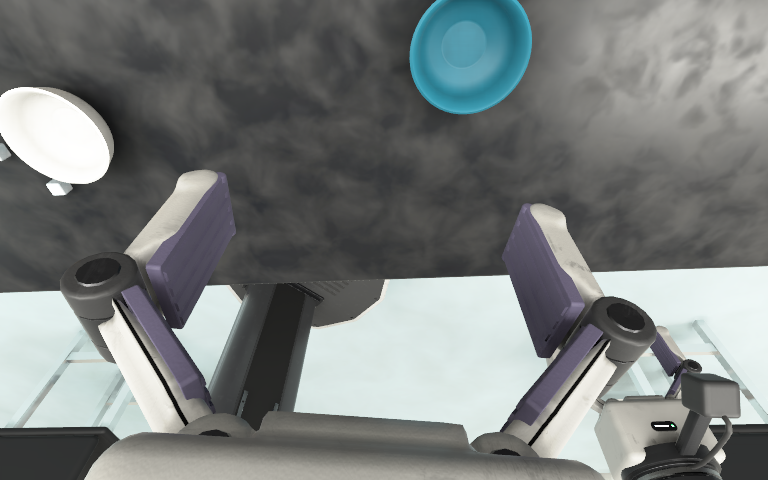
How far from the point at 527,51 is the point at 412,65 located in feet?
0.27

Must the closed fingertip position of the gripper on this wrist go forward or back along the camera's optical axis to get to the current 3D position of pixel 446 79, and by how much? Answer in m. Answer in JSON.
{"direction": "forward", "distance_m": 0.188}

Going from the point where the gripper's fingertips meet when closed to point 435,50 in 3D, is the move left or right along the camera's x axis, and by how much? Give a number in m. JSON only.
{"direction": "right", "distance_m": 0.044}

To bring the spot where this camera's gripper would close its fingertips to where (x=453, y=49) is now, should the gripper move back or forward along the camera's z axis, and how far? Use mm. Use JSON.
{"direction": "forward", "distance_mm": 178}

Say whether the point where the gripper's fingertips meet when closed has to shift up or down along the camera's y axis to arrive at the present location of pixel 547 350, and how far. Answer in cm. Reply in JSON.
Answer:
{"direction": "down", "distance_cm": 3.9}

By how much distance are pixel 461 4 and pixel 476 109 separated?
0.07m

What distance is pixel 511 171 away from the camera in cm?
38.9

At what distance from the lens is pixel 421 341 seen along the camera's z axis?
6.139 feet

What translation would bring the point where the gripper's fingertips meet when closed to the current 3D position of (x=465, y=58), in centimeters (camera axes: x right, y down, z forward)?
(6.9, -13.8, 18.2)

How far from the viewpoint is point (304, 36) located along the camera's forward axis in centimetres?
31.7

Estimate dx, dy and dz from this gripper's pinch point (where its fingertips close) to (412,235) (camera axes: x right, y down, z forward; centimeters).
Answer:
(3.5, 0.3, 30.4)

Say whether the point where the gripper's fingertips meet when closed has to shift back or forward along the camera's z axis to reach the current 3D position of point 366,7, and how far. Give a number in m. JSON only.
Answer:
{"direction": "forward", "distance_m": 0.167}

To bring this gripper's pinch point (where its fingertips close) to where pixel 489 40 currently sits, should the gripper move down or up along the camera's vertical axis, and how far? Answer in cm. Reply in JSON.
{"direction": "up", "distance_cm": 14.8}

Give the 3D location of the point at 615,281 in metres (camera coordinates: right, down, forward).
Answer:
(0.944, 0.169, 1.605)

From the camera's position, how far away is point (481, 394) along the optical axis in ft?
7.05

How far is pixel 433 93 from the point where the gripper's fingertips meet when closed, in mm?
211

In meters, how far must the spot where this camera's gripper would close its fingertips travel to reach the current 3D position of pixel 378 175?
0.26

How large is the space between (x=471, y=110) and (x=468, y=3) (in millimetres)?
75

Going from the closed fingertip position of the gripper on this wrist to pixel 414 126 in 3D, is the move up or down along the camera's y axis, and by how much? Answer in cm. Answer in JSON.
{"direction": "up", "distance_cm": 9.6}

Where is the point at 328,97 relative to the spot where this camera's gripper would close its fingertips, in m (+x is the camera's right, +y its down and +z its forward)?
(-0.046, -0.117, 0.210)
